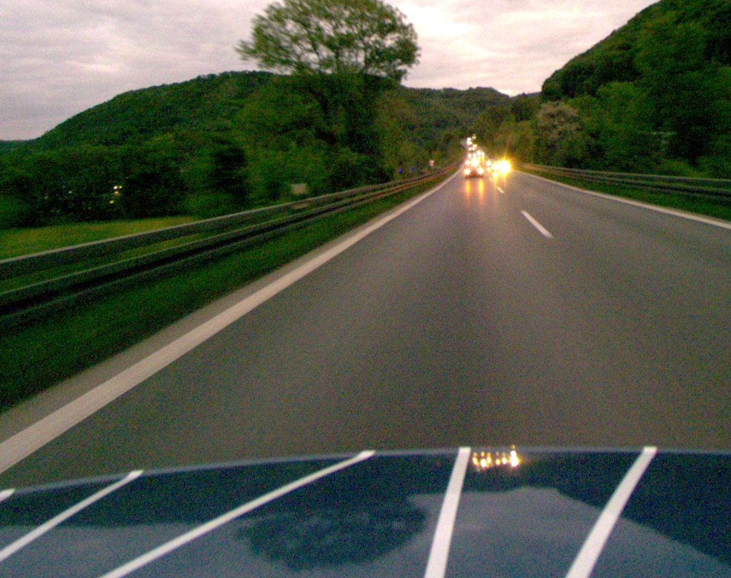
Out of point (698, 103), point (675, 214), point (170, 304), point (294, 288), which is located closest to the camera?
point (170, 304)

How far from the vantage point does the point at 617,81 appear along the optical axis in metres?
64.9

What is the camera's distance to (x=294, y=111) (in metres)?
49.4

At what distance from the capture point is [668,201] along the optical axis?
53.1 feet

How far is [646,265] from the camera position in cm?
809

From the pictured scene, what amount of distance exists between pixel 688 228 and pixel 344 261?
8106 millimetres

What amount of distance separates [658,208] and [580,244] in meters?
8.41

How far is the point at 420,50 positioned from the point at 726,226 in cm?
3875

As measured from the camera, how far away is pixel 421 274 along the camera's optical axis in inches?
337

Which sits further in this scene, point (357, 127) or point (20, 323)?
point (357, 127)

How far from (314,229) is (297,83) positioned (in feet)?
101

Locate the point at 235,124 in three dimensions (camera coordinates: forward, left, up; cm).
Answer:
(4039, 930, 1185)

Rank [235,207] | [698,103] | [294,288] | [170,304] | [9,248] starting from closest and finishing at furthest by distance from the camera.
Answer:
1. [170,304]
2. [294,288]
3. [9,248]
4. [235,207]
5. [698,103]

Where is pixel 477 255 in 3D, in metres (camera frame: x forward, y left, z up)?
(9.96, -2.05, 0.58)

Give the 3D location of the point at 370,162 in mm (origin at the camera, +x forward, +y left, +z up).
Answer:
(48329, -486, 11089)

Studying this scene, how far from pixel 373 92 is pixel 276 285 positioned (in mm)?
38043

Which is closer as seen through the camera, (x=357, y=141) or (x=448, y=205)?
(x=448, y=205)

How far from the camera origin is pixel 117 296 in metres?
6.55

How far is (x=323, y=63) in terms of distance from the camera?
3878cm

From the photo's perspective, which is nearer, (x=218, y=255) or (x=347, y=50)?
(x=218, y=255)

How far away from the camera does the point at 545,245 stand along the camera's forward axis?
10.6m

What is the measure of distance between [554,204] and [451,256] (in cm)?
1206

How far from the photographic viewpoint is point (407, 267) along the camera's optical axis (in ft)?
30.2
